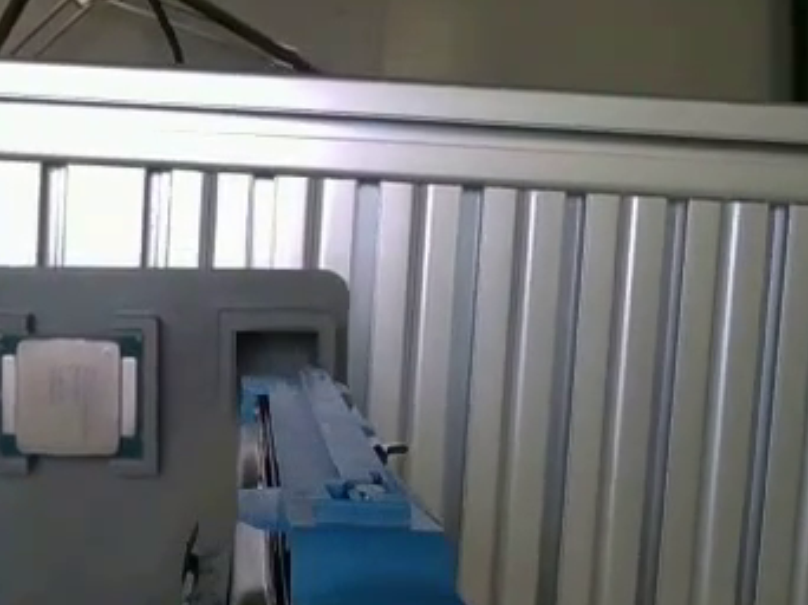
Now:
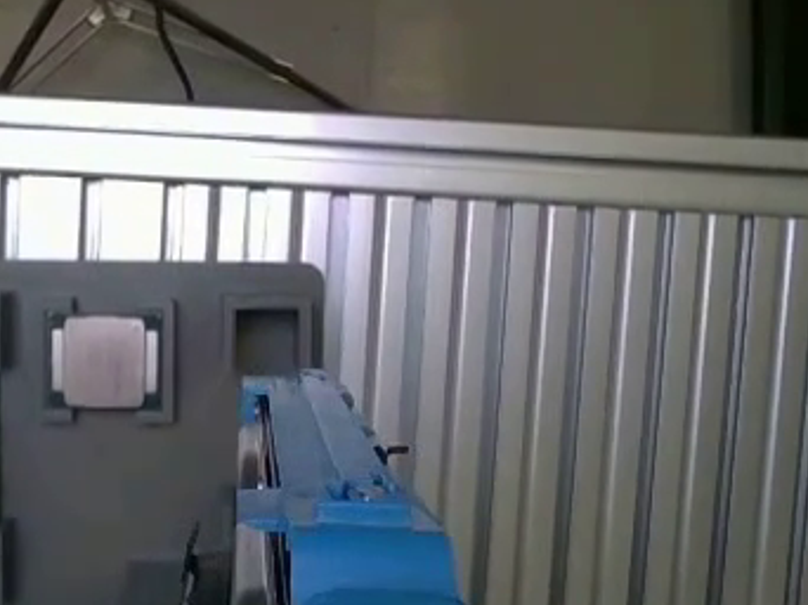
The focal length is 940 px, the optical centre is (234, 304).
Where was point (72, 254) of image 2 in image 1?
[29, 259]
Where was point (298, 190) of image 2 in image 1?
[313, 177]
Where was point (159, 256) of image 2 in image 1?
[140, 262]
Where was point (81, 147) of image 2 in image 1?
[35, 123]
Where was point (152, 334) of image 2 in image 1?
[129, 362]
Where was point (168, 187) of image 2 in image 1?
[151, 174]
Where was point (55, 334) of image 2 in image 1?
[6, 361]
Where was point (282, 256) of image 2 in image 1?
[295, 262]
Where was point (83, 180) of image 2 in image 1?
[43, 166]
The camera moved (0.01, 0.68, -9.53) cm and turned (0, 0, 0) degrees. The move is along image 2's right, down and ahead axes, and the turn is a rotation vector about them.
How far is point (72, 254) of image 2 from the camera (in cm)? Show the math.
Same point in image 1: (29, 259)
Lens distortion: small
Corrected for the turn = (29, 259) rotated by (0, 0, 0) degrees = (29, 259)
Shift in x = 29 - 72 = -43 px
Pixels from centre = 29 - 234 = -205 px
Depth = (focal length * move right - pixels from centre * move ahead) / shift = (940 * 0.01 - (-205) * (-9.53)) / (-43) = (9.4 - 1953.65) / (-43) = -1944.25 / (-43) = 45.2 cm
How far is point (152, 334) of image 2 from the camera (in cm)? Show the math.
Same point in image 1: (129, 362)
Lens distortion: small
Corrected for the turn = (129, 362) rotated by (0, 0, 0) degrees = (129, 362)
Shift in y = 362 - 334 = 28 px
Pixels from centre = 362 - 304 = 58 px
Depth = (focal length * move down - pixels from centre * move ahead) / shift = (940 * 0.68 - 58 * (-9.53)) / 28 = (639.2 - (-552.74)) / 28 = 1191.94 / 28 = 42.6 cm
